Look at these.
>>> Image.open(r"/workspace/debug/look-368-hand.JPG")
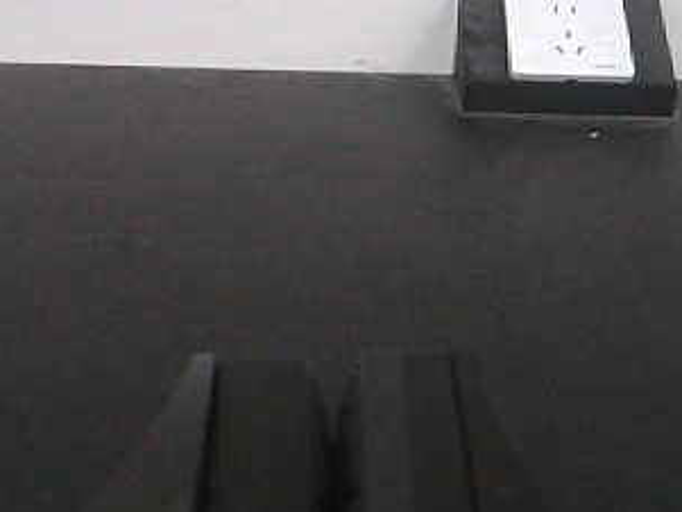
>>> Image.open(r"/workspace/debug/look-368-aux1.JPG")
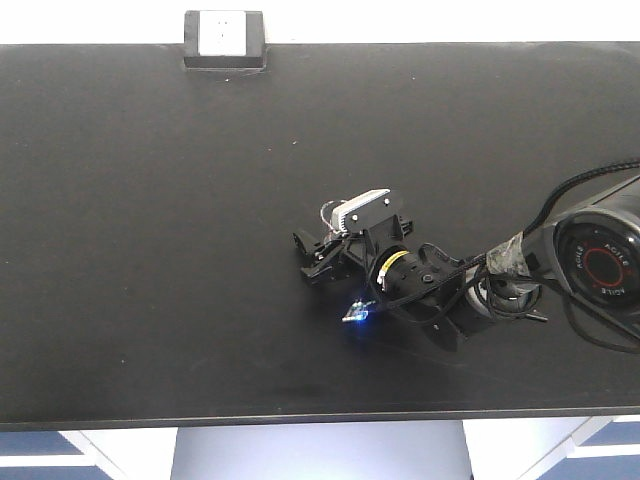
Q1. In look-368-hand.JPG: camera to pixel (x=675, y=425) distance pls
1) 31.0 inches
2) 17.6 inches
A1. 2) 17.6 inches

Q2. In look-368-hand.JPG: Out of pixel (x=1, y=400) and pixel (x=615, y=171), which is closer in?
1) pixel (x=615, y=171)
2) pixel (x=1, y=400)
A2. 2) pixel (x=1, y=400)

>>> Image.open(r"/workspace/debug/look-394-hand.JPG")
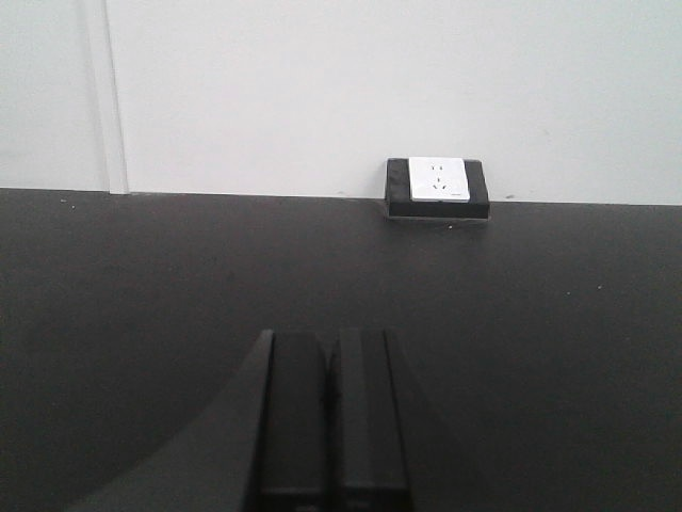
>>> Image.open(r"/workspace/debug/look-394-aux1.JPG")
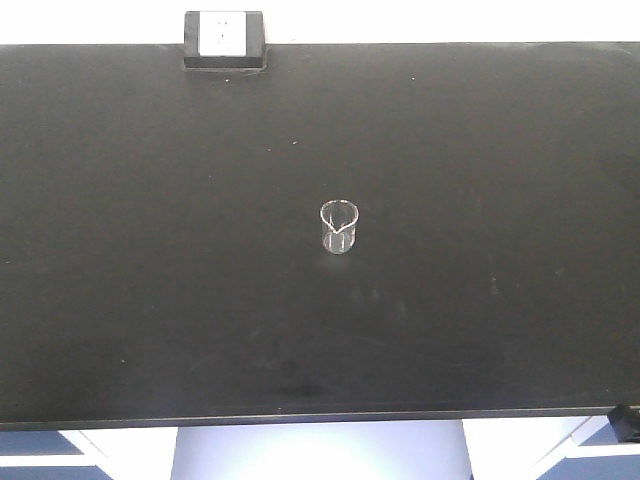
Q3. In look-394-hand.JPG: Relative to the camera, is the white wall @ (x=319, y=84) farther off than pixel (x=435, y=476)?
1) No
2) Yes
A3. 2) Yes

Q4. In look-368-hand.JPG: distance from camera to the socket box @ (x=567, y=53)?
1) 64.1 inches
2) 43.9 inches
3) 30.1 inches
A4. 3) 30.1 inches

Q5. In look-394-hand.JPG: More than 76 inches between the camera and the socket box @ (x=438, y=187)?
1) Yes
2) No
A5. 2) No

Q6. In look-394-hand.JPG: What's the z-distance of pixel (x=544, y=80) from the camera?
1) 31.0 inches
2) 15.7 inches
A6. 1) 31.0 inches

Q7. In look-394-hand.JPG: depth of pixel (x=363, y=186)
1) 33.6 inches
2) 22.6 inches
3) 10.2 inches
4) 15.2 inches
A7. 1) 33.6 inches

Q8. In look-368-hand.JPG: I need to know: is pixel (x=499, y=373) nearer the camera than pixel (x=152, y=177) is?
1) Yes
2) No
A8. 1) Yes

